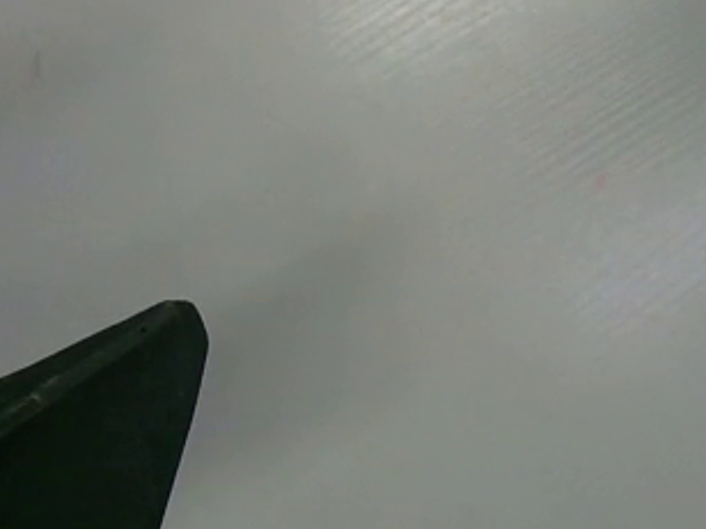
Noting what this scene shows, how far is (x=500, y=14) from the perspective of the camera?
0.992 feet

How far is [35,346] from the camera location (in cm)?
31.0

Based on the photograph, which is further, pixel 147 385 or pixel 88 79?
pixel 88 79

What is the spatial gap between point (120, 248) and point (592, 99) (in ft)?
0.555

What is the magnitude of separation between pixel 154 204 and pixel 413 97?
0.302ft

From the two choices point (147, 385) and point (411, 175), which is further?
point (411, 175)

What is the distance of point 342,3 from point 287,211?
0.072 m

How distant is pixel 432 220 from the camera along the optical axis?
31.6 centimetres

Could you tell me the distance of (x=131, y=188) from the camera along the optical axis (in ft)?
0.992

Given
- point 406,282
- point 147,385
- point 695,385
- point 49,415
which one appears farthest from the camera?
point 695,385

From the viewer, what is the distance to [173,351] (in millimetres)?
145

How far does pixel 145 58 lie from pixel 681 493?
262mm

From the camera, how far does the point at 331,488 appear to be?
1.097ft

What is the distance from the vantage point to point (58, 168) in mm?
298

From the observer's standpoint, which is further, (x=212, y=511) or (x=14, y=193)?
(x=212, y=511)

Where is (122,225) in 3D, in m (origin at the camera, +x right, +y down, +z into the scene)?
(-0.073, -0.013, 0.305)

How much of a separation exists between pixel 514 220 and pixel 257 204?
0.295ft

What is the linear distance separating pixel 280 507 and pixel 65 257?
11.5cm

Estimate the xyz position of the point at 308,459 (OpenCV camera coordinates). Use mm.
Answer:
(-15, 69, 331)

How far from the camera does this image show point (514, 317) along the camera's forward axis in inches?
12.91

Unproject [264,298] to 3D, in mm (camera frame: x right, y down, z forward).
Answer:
(-29, 11, 316)

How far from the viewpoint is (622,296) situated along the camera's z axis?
0.331 meters

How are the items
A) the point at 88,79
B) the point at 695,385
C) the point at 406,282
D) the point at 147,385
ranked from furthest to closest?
the point at 695,385
the point at 406,282
the point at 88,79
the point at 147,385
